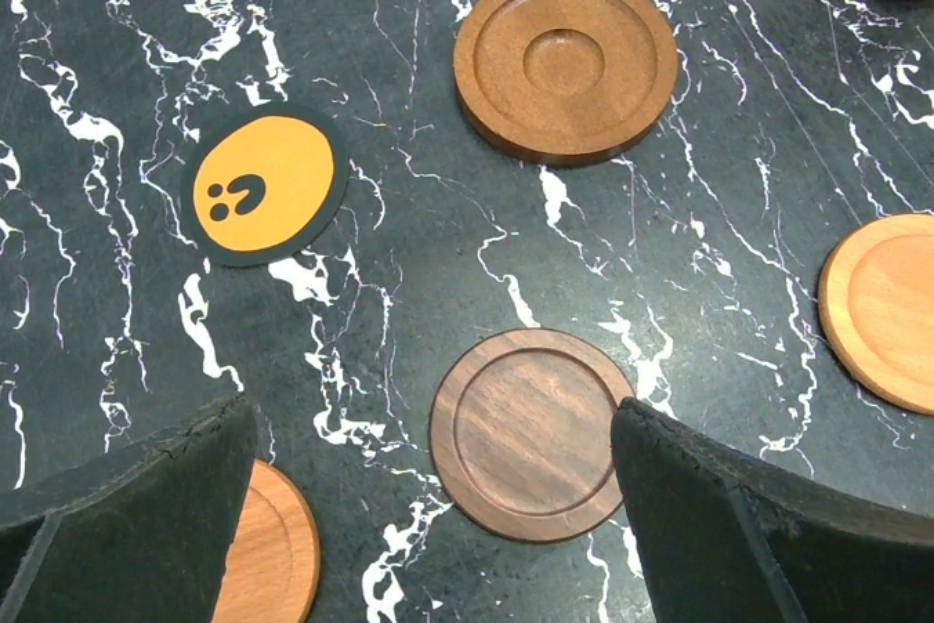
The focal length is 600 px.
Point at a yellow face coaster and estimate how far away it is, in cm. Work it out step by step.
Pixel: (267, 187)
Edges: (196, 237), (338, 134)
Size in the image = √((338 - 196)² + (237 - 134)²) = 175 px
Real size ≈ 8.6 cm
Distance = focal length × real size / size in the image = 600 × 8.6 / 175 = 29.5 cm
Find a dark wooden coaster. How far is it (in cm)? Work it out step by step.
Pixel: (529, 433)
Edges: (518, 541), (537, 329)
Size in the image = √((537 - 518)² + (541 - 329)²) = 213 px
Real size ≈ 8.8 cm
Distance = focal length × real size / size in the image = 600 × 8.8 / 213 = 24.8 cm
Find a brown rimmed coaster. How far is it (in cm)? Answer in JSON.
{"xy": [564, 71], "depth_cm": 29.6}
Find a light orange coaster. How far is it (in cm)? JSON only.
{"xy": [274, 565], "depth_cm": 24.0}
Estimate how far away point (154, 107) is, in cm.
31.0
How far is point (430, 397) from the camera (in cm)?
26.2
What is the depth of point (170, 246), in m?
0.288
